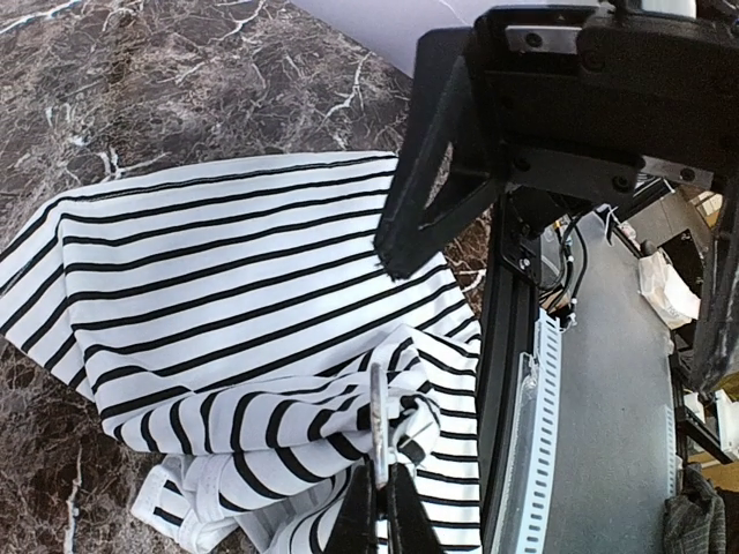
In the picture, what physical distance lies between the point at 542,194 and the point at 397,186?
0.39 metres

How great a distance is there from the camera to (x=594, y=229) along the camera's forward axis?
2.053ft

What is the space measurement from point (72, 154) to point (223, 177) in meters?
0.12

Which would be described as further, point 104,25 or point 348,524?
point 104,25

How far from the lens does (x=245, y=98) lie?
1.115 ft

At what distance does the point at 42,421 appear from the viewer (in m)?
0.16

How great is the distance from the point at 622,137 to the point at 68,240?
28.4 cm

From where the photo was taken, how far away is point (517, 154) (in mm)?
138

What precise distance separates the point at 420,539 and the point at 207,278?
224mm

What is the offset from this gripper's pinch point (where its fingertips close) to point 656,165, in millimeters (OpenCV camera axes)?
(101, -93, 17)

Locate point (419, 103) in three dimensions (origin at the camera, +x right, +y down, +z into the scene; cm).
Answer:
(1.6, -4.9, 10.5)

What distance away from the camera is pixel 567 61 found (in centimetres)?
10.9

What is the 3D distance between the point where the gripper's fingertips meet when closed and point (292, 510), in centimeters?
14.0

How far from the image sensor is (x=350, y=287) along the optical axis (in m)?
0.30

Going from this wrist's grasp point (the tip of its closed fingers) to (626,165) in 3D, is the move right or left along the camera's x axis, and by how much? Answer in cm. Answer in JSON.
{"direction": "right", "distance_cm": 8.7}

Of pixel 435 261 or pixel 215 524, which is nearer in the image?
pixel 215 524

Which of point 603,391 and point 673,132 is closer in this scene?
point 673,132

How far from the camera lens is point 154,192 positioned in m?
0.25

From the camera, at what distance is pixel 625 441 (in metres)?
0.41

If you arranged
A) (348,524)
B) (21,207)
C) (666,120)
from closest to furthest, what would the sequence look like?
1. (348,524)
2. (666,120)
3. (21,207)

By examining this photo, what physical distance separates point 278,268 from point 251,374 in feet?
0.27

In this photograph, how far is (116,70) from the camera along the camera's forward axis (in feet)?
0.91

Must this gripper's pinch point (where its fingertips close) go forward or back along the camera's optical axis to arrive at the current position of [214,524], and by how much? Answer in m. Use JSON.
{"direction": "forward", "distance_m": 0.082}

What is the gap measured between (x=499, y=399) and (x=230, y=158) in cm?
31.5

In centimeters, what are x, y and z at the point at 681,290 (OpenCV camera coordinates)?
(62.6, 2.9, 60.5)

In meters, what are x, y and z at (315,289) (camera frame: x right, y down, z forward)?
(-0.035, 0.010, 0.288)

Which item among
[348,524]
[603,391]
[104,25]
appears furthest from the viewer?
[603,391]
